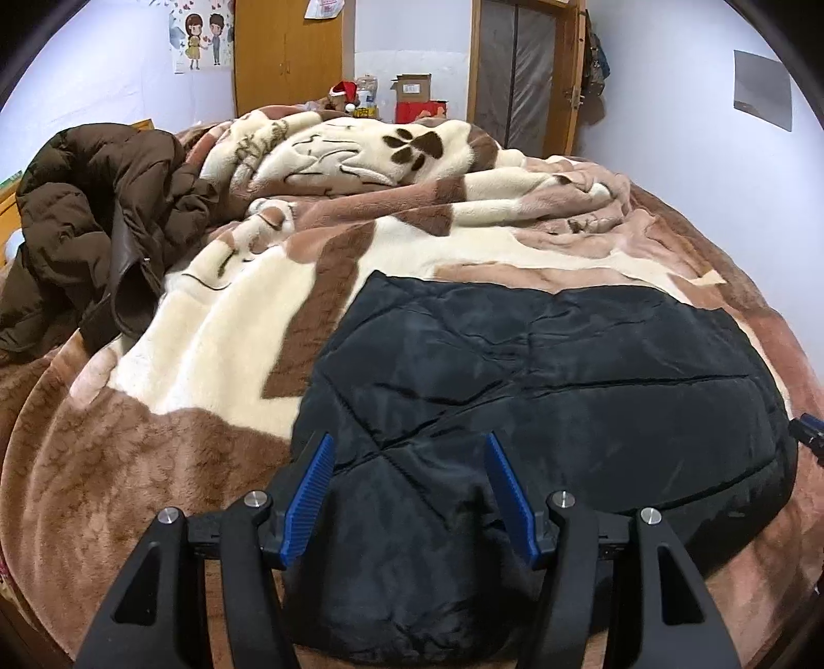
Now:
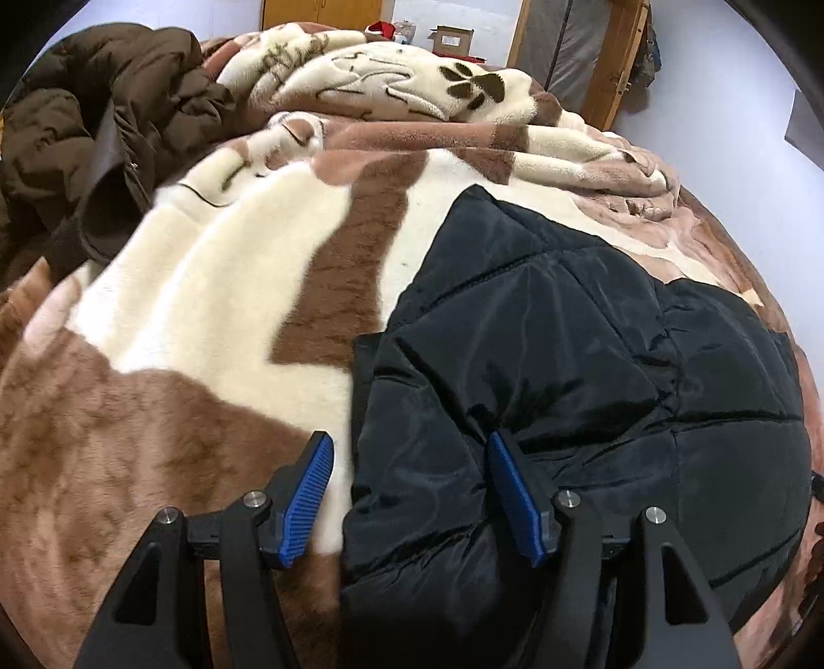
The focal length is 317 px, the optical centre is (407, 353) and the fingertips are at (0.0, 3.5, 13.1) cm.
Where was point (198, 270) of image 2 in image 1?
[208, 341]
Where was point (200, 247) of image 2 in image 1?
[207, 324]
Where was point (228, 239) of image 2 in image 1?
[227, 316]
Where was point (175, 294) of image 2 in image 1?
[194, 358]
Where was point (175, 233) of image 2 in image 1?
[187, 313]
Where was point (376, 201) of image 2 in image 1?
[335, 272]
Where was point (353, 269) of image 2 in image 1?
[317, 330]
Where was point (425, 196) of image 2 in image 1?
[373, 262]
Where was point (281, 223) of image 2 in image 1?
[265, 300]
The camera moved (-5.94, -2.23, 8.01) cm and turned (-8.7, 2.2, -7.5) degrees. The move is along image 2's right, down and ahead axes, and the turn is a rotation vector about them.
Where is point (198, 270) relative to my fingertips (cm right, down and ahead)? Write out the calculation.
Match in image 1: (208, 341)
Lens distortion: too large to triangulate
Estimated depth ≈ 19.3 cm
Right of the camera ≈ -15.6 cm
Down from the camera ≈ -6.2 cm
Offset = (right, down, depth) - fingertips = (-15.6, -6.2, 19.3) - (0.0, 3.5, 13.1) = (-15.6, -9.7, 6.2) cm
If I closed now, would that point be between the fingertips? no
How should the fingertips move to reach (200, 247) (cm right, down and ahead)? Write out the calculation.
Match in image 1: (207, 324)
Lens distortion: too large to triangulate
Estimated depth ≈ 20.6 cm
Right of the camera ≈ -16.7 cm
Down from the camera ≈ -8.6 cm
Offset = (right, down, depth) - fingertips = (-16.7, -8.6, 20.6) - (0.0, 3.5, 13.1) = (-16.7, -12.1, 7.5) cm
If I closed now, would that point be between the fingertips? no
